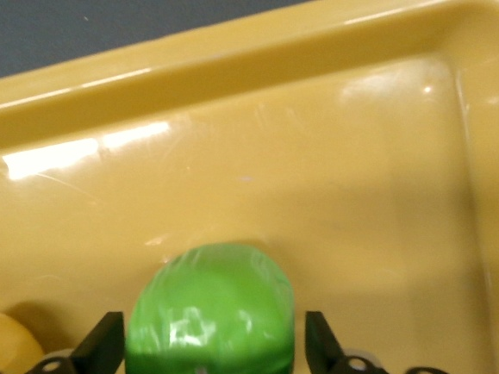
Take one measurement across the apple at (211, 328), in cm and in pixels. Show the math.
Physical size: about 6.2 cm
Edge pixels: (127, 328), (294, 328)
Size in pixels = 294 - 127 = 167 px
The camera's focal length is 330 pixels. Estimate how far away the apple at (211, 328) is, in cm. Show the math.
Distance from the camera = focal length * physical size / size in pixels = 330 * 6.2 / 167 = 12.3 cm
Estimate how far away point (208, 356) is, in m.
0.11
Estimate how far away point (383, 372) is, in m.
0.11
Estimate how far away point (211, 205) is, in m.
0.17
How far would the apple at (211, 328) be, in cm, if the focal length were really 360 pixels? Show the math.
Distance from the camera = focal length * physical size / size in pixels = 360 * 6.2 / 167 = 13.4 cm
